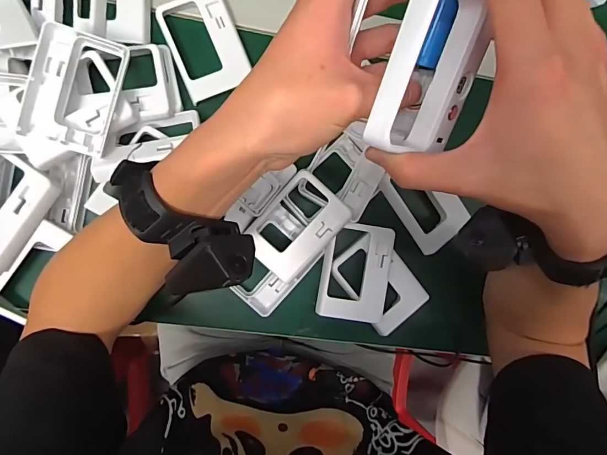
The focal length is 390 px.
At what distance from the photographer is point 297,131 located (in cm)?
19.0

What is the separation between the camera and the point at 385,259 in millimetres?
386

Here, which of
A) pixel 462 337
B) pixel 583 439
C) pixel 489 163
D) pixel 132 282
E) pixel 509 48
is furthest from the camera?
pixel 462 337

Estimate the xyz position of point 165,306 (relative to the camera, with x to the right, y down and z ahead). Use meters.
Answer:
(-0.135, 0.077, 0.384)

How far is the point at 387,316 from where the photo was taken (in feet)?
1.322

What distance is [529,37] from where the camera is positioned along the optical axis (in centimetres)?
16.1

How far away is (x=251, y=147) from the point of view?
194mm

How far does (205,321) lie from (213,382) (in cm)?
10.7

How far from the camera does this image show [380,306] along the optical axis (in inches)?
15.15

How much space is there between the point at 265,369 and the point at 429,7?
43.2 centimetres

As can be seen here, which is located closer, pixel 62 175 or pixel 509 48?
pixel 509 48

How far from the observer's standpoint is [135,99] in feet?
1.138

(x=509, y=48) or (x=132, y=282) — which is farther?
(x=132, y=282)

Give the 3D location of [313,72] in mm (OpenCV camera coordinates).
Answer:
(5, -73, 184)

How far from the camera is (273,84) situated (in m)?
0.184

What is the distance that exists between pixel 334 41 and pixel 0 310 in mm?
365

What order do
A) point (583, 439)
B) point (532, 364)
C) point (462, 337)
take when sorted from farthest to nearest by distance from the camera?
point (462, 337) > point (532, 364) > point (583, 439)

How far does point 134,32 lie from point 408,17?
11.32 inches

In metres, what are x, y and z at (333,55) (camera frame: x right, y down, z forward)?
(0.014, -0.082, 0.188)

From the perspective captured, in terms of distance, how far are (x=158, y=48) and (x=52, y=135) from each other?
119 millimetres

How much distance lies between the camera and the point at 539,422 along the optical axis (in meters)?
0.323

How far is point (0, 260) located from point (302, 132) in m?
0.296

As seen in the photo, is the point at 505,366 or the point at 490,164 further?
the point at 505,366
